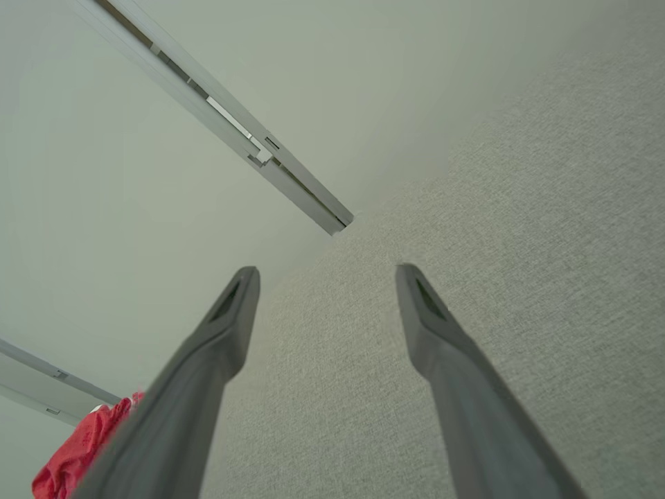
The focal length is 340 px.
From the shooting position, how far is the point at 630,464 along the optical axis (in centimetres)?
14.4

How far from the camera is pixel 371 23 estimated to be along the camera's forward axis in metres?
0.603

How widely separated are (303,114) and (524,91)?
414 mm

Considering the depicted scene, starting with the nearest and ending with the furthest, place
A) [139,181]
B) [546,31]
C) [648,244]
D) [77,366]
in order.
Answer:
[648,244] < [546,31] < [139,181] < [77,366]

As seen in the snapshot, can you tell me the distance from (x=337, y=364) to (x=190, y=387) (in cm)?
24.3

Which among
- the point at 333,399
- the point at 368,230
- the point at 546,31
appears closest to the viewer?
the point at 333,399

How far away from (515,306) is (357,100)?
1.835ft

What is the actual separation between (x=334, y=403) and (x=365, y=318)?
76 millimetres

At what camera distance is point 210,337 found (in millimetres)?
79

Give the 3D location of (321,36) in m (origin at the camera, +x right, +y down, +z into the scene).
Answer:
(-0.020, -0.382, 0.609)

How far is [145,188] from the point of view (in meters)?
0.744

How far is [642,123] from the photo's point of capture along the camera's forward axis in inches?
9.47

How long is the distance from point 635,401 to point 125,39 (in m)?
0.811

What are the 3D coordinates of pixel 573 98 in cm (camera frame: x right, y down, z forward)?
(21.5, -13.5, 30.9)

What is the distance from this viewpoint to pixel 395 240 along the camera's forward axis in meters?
0.358

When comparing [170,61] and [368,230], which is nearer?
[368,230]

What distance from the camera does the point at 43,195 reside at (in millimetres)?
740

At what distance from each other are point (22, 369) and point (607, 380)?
1450 mm

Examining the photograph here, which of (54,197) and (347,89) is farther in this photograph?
(54,197)

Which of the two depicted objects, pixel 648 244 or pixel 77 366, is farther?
pixel 77 366

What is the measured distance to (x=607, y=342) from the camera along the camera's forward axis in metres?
0.176

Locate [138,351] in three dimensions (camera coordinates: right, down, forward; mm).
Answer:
(-597, 315, 1022)

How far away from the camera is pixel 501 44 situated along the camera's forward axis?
62.8cm
